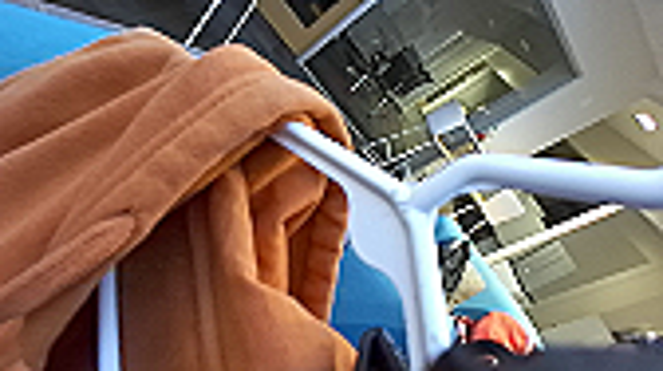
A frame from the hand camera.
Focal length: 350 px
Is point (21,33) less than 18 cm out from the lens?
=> no
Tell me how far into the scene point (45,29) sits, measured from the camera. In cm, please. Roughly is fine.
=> 42 cm
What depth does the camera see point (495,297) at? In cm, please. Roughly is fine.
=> 168 cm
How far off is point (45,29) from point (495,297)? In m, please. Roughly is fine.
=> 1.84 m
